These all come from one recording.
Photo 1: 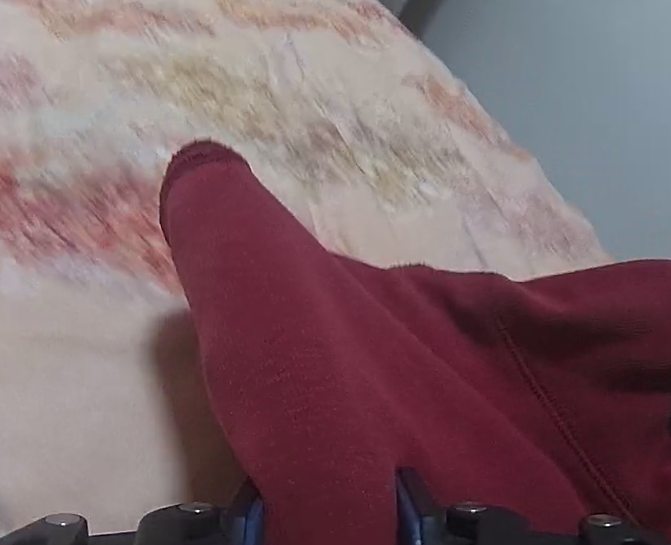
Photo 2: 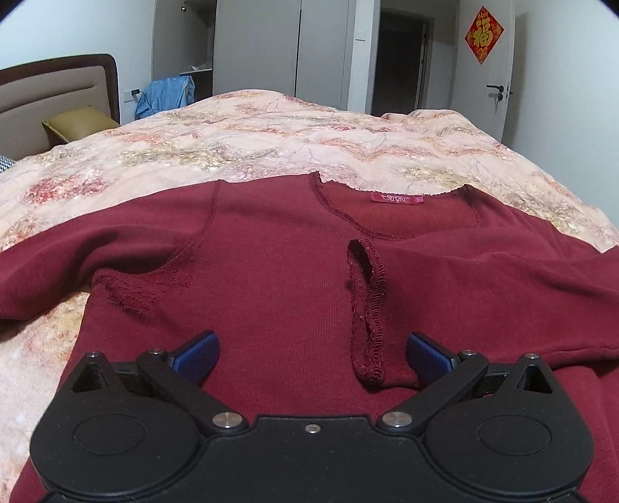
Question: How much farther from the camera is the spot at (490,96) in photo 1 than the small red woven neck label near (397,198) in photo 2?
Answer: 1853 mm

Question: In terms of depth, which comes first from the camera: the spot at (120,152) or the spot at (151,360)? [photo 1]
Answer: the spot at (151,360)

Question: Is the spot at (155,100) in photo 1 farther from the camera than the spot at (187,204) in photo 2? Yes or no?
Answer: yes

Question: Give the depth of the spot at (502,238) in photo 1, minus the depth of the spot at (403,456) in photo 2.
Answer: 451 mm

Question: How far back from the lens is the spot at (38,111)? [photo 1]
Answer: 372 mm

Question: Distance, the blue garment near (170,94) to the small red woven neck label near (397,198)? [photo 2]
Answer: 2507 mm

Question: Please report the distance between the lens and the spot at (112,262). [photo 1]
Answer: 301 mm

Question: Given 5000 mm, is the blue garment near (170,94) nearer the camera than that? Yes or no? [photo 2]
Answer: yes

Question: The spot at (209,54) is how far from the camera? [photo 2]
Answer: 2552 mm

